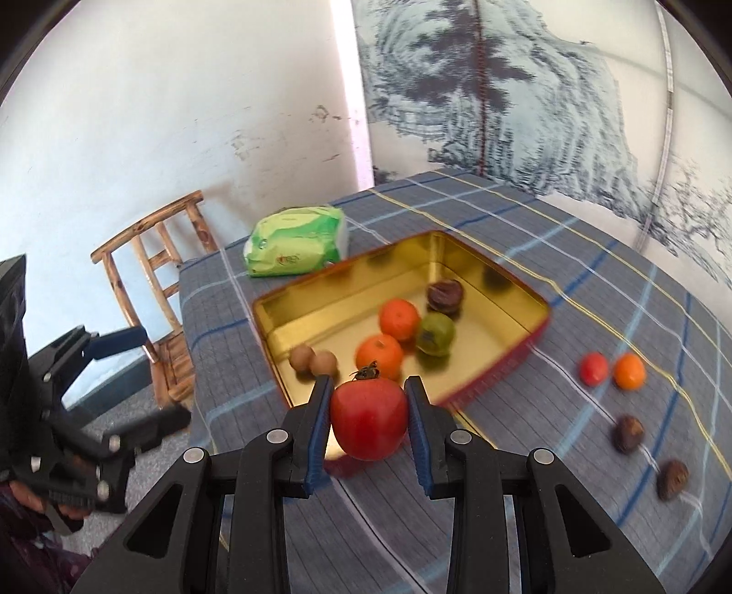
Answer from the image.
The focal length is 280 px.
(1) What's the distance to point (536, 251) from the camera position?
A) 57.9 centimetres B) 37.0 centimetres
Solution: B)
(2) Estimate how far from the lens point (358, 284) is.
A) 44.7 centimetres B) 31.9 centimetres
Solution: B)
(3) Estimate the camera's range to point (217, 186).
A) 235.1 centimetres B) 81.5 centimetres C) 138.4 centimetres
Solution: B)
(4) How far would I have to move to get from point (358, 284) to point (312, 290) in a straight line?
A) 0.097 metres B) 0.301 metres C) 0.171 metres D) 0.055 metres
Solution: D)
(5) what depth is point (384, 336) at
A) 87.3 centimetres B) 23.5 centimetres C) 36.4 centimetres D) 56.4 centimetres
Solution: B)
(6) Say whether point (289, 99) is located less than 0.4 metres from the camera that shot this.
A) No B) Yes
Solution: A)
